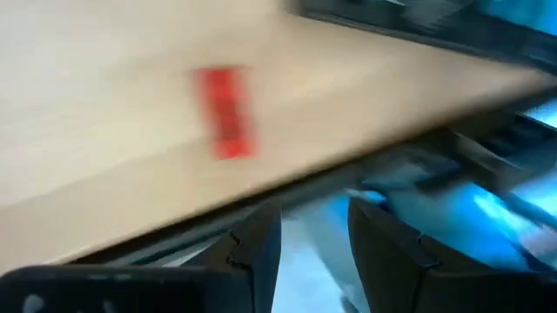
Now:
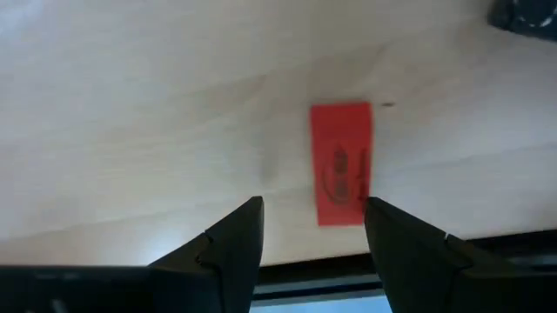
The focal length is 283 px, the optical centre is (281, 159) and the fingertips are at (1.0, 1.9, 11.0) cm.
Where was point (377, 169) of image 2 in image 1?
[256, 111]
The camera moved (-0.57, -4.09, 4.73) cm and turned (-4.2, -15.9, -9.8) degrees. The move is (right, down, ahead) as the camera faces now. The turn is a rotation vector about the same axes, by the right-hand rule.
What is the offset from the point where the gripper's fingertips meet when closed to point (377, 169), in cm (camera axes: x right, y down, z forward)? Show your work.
Same point in image 1: (256, 111)
Lens distortion: small
With the camera's turn undone = (256, 111) rotated by (4.2, 15.9, 9.8) degrees = (346, 91)
Disparity in y = 91 − 169 = -78 px
Pixels from centre = 91 − 159 = -68 px
Depth = (focal length × move down − pixels from centre × move ahead) / disparity = (283 × (-4.09) − (-68) × 4.73) / (-78) = (-1157.47 − (-321.64)) / (-78) = -835.83 / (-78) = 10.7 cm
Right of the camera = (x − centre x) × depth / focal length = (377 − 281) × 10.7 / 283 = 3.6 cm
Down from the camera = (y − centre y) × depth / focal length = (169 − 159) × 10.7 / 283 = 0.4 cm
From the fingertips = (right, down, depth) − fingertips = (3.6, 0.4, 10.7) − (1.0, 1.9, 11.0) = (2.6, -1.5, -0.3) cm
Between the fingers? maybe
